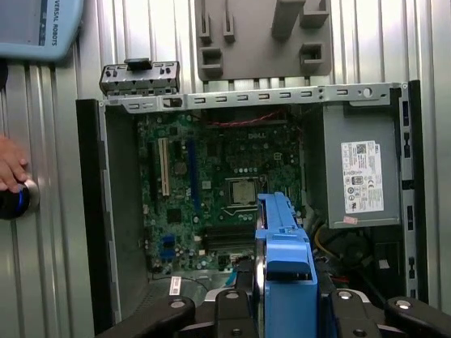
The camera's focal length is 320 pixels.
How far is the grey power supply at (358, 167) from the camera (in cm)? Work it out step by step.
Actual size ≈ 13.1 cm
Endpoints: (355, 106), (361, 226)
Apparent size = √((361 − 355)² + (226 − 106)²) = 120 px
Distance from the camera = focal length × actual size ÷ apparent size = 320 × 13.1 ÷ 120 = 34.9 cm
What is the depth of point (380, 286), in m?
0.44
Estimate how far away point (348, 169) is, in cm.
34.8
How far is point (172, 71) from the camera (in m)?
0.37
